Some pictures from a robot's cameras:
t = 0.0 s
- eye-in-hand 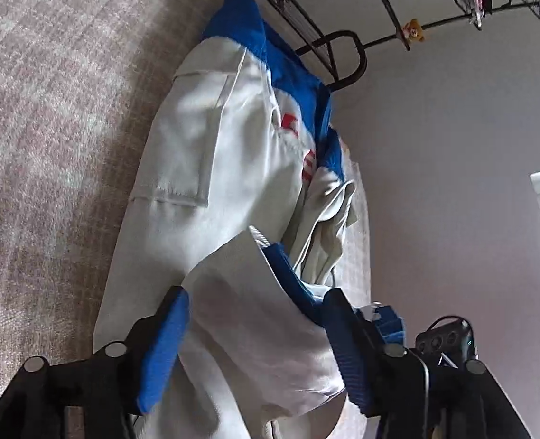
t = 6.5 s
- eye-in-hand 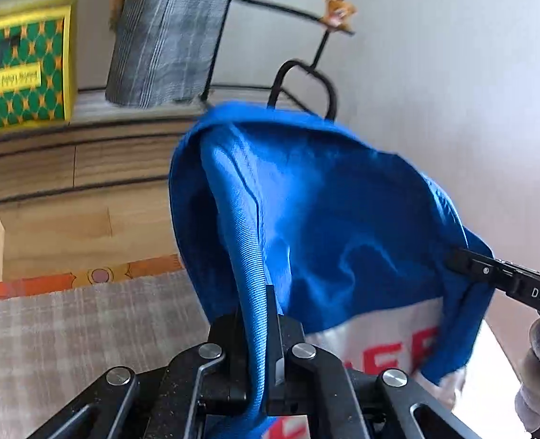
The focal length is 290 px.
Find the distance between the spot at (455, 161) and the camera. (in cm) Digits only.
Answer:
86.2
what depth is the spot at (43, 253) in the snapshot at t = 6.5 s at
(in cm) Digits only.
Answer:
53.4
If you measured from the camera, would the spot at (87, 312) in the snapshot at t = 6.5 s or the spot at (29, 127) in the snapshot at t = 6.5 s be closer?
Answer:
spot at (87, 312) in the snapshot at t = 6.5 s
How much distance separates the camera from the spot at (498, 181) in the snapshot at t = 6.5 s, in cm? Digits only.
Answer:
74.0
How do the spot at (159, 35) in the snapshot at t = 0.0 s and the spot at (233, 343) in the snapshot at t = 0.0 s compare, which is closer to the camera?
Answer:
spot at (233, 343) in the snapshot at t = 0.0 s
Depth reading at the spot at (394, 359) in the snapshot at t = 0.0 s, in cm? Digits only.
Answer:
7.2
